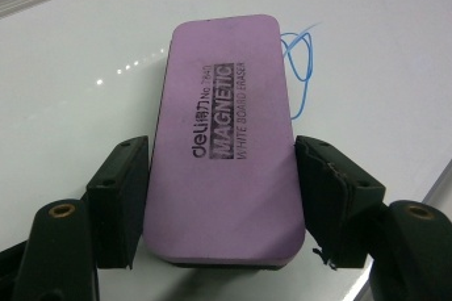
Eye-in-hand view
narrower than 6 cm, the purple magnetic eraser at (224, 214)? Yep
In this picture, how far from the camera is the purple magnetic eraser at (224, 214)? 0.086 m
